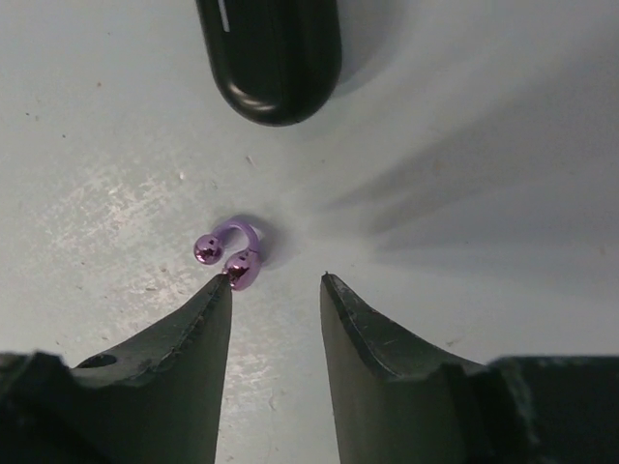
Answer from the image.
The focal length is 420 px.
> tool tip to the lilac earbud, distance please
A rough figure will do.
about 2 cm
